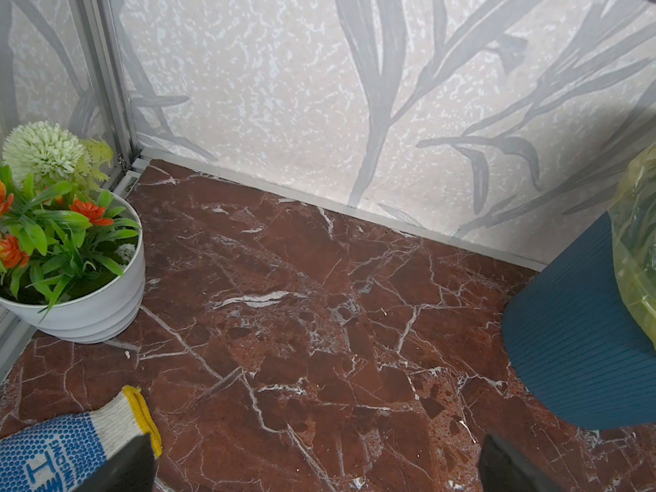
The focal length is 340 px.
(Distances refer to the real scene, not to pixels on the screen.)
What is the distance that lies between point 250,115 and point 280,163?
8.7cm

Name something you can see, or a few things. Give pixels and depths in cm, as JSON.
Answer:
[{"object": "white flower pot", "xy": [85, 307], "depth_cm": 28.1}]

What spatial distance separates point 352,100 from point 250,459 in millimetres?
435

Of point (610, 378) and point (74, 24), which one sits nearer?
point (610, 378)

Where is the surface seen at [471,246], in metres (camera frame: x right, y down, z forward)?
(0.260, 0.003, 0.627)

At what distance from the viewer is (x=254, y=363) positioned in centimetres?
39.2

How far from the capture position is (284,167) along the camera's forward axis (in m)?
0.576

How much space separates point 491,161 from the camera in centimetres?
53.0

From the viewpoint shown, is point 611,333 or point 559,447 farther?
point 559,447

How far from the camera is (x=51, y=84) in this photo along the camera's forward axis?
0.400 meters

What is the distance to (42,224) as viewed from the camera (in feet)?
0.820

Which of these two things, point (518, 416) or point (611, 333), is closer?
point (611, 333)

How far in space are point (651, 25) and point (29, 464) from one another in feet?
2.443

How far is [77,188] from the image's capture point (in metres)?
0.290

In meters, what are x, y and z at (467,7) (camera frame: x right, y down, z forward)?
(0.156, -0.249, 0.398)

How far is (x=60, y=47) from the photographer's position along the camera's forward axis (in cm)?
40.0

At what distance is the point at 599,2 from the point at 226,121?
1.551 ft

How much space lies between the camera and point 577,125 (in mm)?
480
